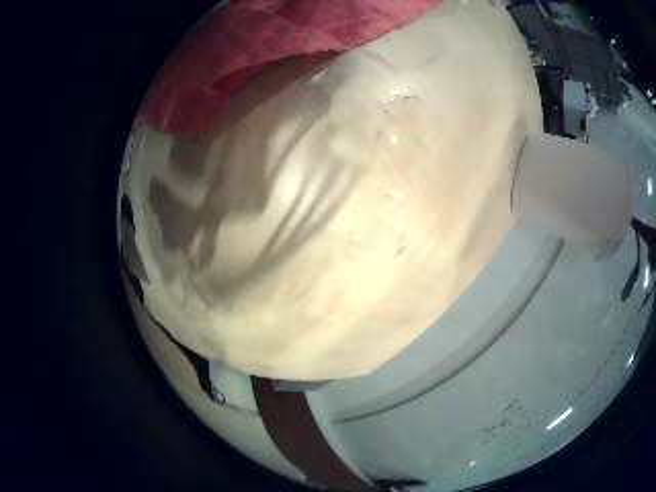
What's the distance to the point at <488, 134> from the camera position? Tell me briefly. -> Roughly 0.138 metres.
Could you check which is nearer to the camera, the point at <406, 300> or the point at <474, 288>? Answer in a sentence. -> The point at <406, 300> is closest.
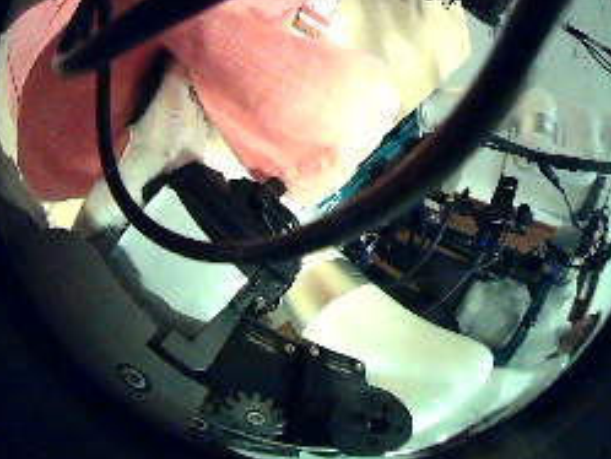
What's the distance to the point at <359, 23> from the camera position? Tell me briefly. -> Roughly 0.124 metres.
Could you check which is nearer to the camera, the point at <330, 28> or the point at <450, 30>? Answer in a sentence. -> The point at <330, 28> is closest.
